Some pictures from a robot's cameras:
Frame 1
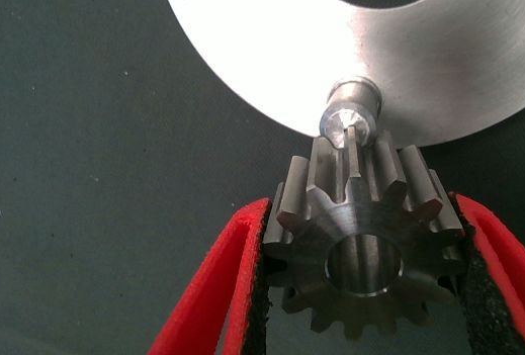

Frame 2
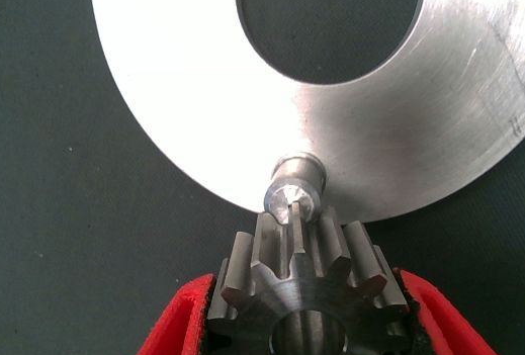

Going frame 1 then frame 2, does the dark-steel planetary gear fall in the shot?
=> yes
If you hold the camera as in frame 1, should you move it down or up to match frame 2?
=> up
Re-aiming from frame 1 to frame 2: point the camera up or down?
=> up
